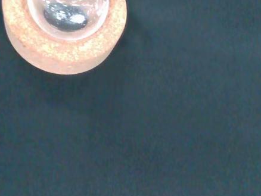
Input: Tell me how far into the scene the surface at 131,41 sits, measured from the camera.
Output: 27.2cm
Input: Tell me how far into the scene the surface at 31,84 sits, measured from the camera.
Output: 24.6cm
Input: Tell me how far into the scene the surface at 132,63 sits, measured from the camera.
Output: 26.8cm
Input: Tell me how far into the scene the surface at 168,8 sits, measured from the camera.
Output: 28.6cm
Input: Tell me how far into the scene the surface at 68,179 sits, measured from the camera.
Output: 24.0cm
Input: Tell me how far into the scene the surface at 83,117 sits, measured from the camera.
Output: 25.1cm
